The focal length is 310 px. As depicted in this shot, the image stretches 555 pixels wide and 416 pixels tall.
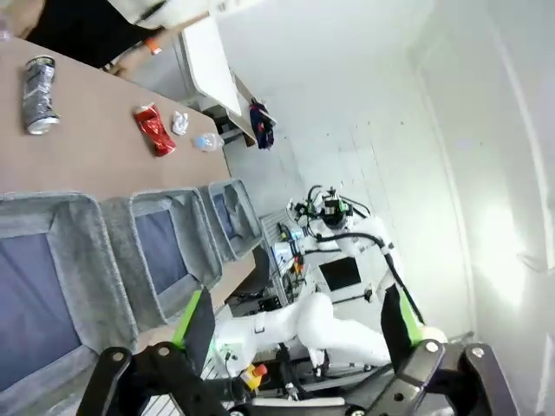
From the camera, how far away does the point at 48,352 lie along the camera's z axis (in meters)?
0.282

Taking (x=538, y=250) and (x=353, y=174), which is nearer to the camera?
(x=538, y=250)

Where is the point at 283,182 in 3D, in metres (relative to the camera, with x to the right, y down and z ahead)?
(0.024, -0.359, 3.673)

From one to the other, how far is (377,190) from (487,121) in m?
1.559

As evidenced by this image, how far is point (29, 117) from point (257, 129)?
242.2 cm

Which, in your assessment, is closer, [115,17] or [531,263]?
[115,17]

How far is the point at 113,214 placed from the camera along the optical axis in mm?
430

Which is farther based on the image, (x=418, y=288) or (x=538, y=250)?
(x=418, y=288)

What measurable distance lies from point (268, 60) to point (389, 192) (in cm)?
198.1

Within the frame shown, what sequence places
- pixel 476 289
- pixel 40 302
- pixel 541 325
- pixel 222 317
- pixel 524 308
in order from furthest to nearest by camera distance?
pixel 476 289
pixel 524 308
pixel 541 325
pixel 222 317
pixel 40 302

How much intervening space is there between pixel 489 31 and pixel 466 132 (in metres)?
1.141

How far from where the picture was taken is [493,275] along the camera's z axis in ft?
8.794

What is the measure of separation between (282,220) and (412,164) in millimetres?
1814

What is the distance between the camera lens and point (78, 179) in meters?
0.432

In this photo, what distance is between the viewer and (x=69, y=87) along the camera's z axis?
43.2 centimetres

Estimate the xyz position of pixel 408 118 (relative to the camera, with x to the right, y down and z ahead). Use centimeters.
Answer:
(147.0, -109.9, 333.6)

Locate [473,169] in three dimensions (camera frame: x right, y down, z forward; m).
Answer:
(1.900, -0.430, 2.682)

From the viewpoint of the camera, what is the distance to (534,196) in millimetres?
1759

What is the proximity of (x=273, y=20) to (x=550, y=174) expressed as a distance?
2383 millimetres

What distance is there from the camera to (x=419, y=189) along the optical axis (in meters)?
3.414

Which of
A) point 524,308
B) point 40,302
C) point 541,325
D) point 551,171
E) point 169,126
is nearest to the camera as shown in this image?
point 40,302

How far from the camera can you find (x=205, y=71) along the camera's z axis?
4.032ft

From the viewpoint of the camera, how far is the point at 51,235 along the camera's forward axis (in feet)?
1.128
